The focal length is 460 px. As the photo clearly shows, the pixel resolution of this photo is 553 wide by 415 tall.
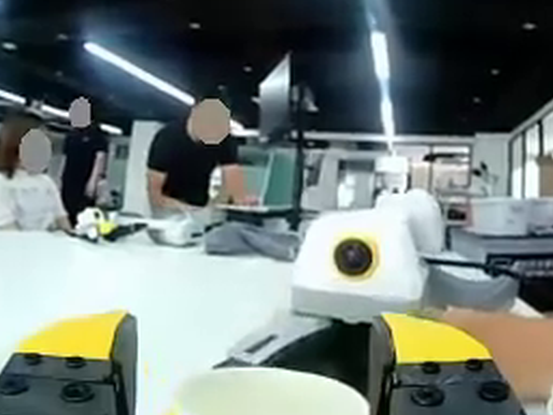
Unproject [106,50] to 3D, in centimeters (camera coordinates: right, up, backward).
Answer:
(-200.8, 178.2, -485.2)

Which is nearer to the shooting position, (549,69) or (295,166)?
(295,166)

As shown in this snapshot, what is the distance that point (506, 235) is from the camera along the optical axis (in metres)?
2.726

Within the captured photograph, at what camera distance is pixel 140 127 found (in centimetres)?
571.7

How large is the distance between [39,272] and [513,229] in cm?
286.1

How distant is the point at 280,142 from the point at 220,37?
2768mm

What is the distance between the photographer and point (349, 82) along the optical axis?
18.382ft

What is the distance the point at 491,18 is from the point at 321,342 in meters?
4.117

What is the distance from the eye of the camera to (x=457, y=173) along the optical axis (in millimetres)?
5370

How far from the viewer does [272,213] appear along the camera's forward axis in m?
1.992

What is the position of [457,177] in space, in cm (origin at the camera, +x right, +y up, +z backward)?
(224.6, 30.5, -537.3)

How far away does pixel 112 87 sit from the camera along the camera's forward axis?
17.805 ft

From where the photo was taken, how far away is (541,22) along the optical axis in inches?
134.75

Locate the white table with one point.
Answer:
[76,274]

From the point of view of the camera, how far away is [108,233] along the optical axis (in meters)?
1.153

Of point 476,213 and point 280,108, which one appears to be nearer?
point 280,108

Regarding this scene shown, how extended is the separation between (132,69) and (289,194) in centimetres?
384.4

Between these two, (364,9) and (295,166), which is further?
(364,9)
